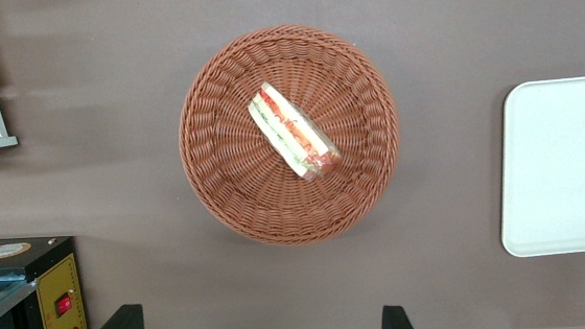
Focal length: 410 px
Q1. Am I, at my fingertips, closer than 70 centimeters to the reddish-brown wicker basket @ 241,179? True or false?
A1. True.

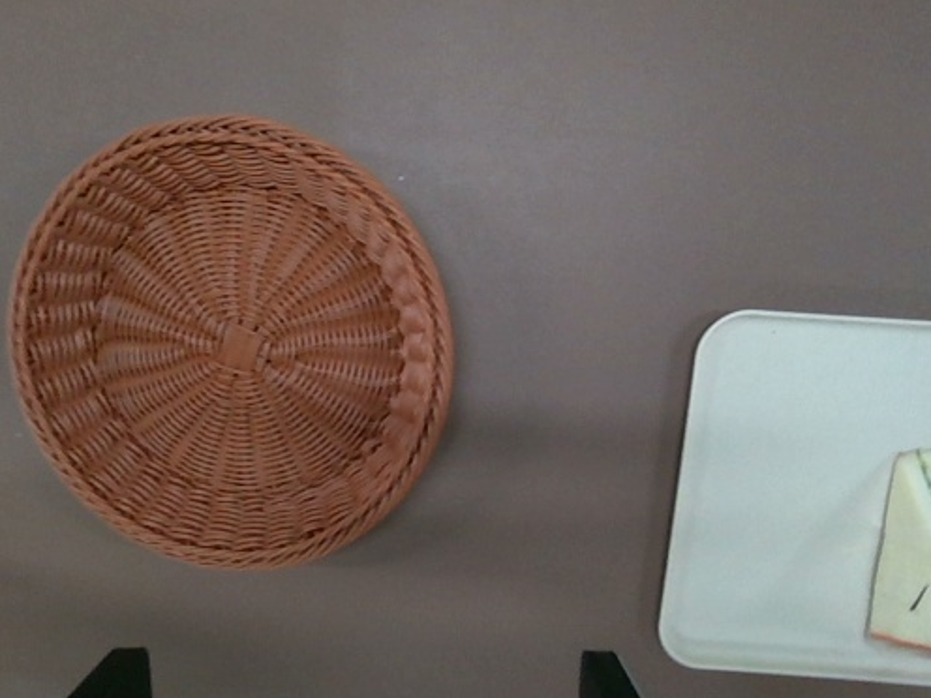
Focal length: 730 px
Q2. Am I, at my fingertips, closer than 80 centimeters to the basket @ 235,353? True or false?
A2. True.

